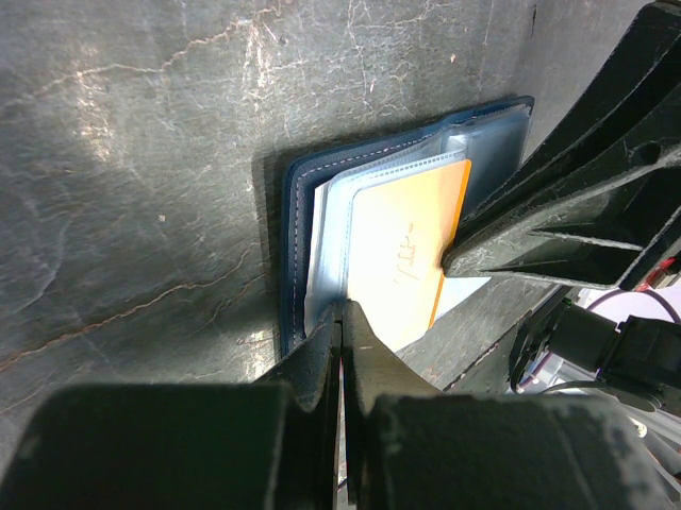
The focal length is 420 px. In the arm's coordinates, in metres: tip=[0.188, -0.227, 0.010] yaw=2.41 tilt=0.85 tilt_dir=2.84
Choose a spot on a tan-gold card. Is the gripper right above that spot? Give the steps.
Tan-gold card: at (405, 218)
Going straight down, the gripper lands at: (327, 302)
Error right in the image ≈ 0.026 m
Error up in the image ≈ 0.029 m
Image right, in the arm's axes = (cos(yaw), sin(yaw)) = (cos(2.41), sin(2.41)) = (-0.744, 0.668)
Image up, in the arm's axes = (-sin(yaw), cos(yaw)) = (-0.668, -0.744)
Move = error right * image right + error up * image up = 0.026 * (-0.744, 0.668) + 0.029 * (-0.668, -0.744) = (-0.039, -0.004) m
Target = tip + move = (0.188, -0.227) + (-0.039, -0.004) = (0.149, -0.231) m
Length of the move = sqrt((-0.039)^2 + (-0.004)^2) = 0.039 m
Lined up (within 0.02 m)? 0.039 >= 0.02, so no
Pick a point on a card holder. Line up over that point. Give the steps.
Card holder: at (493, 128)
Going straight down, the gripper lands at: (327, 302)
Error right in the image ≈ 0.086 m
Error up in the image ≈ 0.050 m
Image right, in the arm's axes = (cos(yaw), sin(yaw)) = (cos(2.41), sin(2.41)) = (-0.744, 0.668)
Image up, in the arm's axes = (-sin(yaw), cos(yaw)) = (-0.668, -0.744)
Move = error right * image right + error up * image up = 0.086 * (-0.744, 0.668) + 0.050 * (-0.668, -0.744) = (-0.097, 0.020) m
Target = tip + move = (0.188, -0.227) + (-0.097, 0.020) = (0.091, -0.207) m
Length of the move = sqrt((-0.097)^2 + 0.020^2) = 0.099 m
Already lined up (within 0.02 m)? 0.099 >= 0.02, so no
